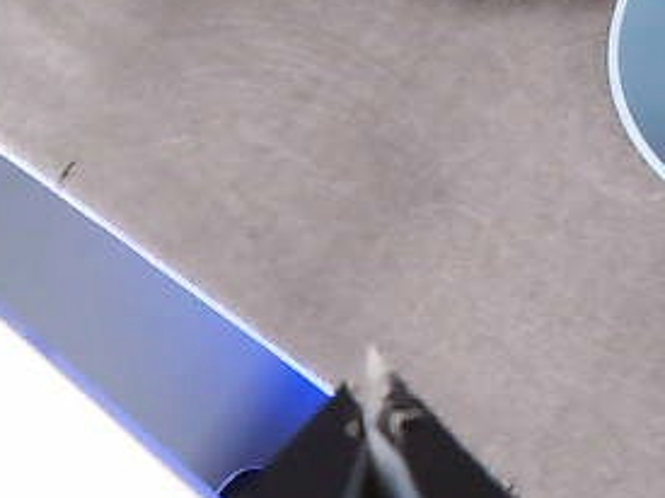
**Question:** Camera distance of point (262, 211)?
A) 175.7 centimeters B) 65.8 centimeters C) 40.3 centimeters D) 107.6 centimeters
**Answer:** C

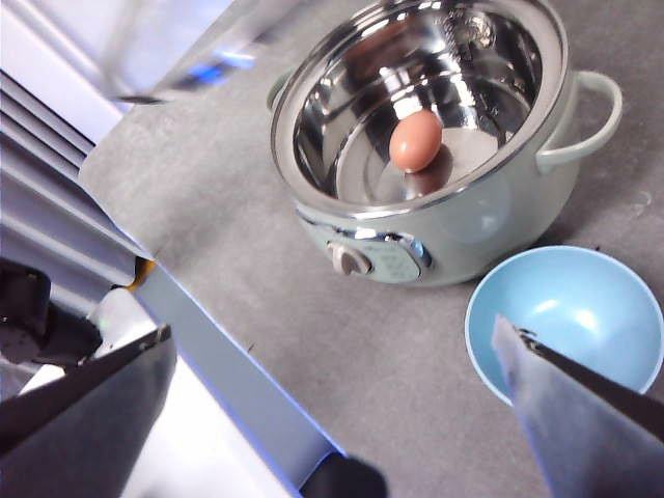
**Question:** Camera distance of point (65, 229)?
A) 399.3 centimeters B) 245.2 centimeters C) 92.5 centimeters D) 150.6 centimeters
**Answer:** D

